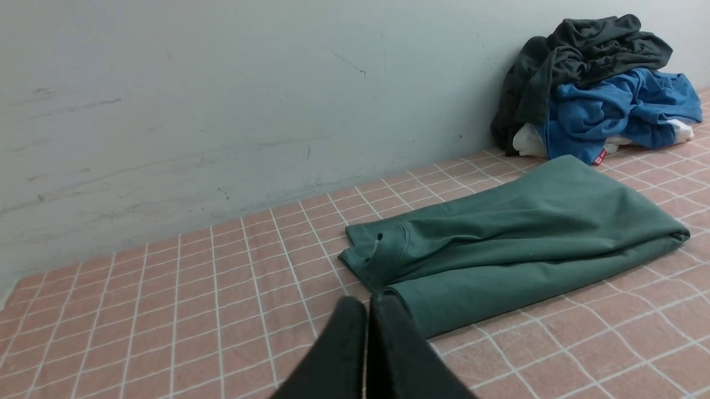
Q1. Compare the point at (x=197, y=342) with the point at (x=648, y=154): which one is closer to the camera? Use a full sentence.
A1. From the camera's viewpoint, the closer of the point at (x=197, y=342) and the point at (x=648, y=154) is the point at (x=197, y=342).

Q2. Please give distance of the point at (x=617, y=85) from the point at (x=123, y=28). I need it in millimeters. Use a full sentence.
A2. The vector from the point at (x=617, y=85) to the point at (x=123, y=28) has a length of 685 millimeters.

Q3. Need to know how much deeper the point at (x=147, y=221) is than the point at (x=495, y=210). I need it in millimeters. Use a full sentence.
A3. Subtracting the depth of the point at (x=495, y=210) from that of the point at (x=147, y=221) gives 197 millimeters.

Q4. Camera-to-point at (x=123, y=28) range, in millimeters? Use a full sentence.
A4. Measured from the camera, the point at (x=123, y=28) is 666 millimeters away.

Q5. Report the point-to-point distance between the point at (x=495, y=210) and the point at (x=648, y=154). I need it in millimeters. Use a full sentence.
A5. The Euclidean distance from the point at (x=495, y=210) to the point at (x=648, y=154) measures 330 millimeters.

